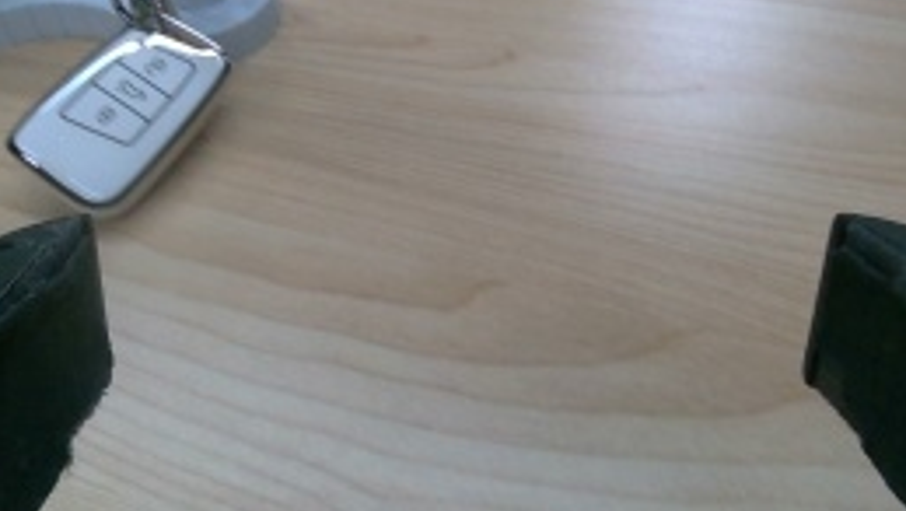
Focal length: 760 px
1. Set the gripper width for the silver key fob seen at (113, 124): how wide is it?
Approximately 4.0 centimetres.
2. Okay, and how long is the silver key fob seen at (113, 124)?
Approximately 6.4 centimetres.
